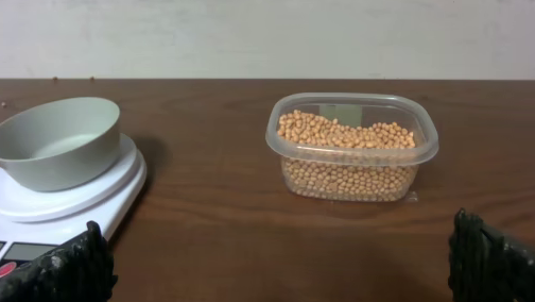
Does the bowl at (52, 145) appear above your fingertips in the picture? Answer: Yes
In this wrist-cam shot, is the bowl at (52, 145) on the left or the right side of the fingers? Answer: Left
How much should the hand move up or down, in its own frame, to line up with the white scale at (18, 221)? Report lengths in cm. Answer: Down by 12.8cm
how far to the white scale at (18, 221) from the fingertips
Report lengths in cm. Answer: 31.3cm
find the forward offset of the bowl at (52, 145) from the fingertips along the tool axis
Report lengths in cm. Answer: 26.3cm
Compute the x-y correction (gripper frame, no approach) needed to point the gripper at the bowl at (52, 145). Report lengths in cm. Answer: Left by 24.3cm, down by 9.7cm
